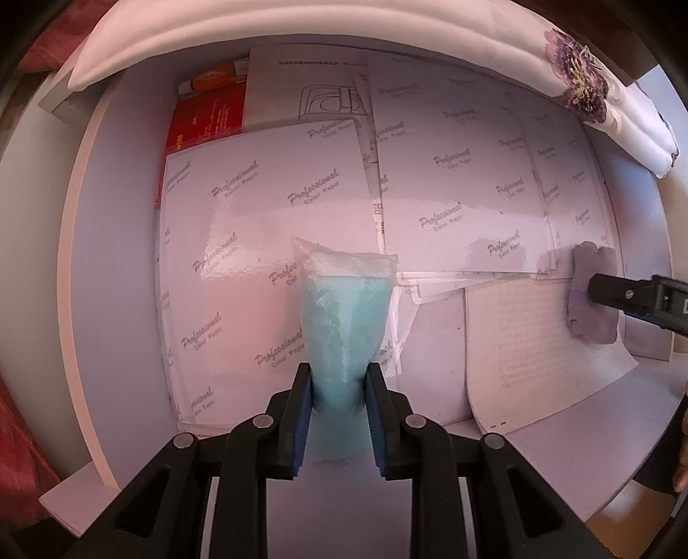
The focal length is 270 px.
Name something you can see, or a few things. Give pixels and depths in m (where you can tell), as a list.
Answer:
- white tray (86, 257)
- red booklet (201, 125): 0.142 m
- plain printed sheet (537, 344): 0.146 m
- line drawing (311, 90): 0.142 m

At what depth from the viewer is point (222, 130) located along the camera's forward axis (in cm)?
14.2

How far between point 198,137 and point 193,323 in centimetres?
12.8

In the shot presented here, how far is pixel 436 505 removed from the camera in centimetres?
4.3

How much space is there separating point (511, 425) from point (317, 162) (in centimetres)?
22.5

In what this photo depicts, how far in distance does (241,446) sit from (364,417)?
0.067 m

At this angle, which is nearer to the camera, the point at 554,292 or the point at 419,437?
the point at 419,437

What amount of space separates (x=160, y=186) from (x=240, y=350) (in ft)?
0.426

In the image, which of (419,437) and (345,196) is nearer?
(419,437)

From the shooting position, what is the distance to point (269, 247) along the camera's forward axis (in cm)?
14.3

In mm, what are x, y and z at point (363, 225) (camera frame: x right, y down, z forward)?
(13, -39, 143)

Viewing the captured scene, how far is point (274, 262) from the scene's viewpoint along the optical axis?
143mm

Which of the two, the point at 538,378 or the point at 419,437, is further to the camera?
the point at 538,378

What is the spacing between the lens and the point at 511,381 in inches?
5.75

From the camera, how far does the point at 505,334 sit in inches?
5.71

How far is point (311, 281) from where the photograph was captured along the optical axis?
3.96 inches

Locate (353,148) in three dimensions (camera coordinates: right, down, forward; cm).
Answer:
(0.8, -8.9, 14.3)

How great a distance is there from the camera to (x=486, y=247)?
0.141m
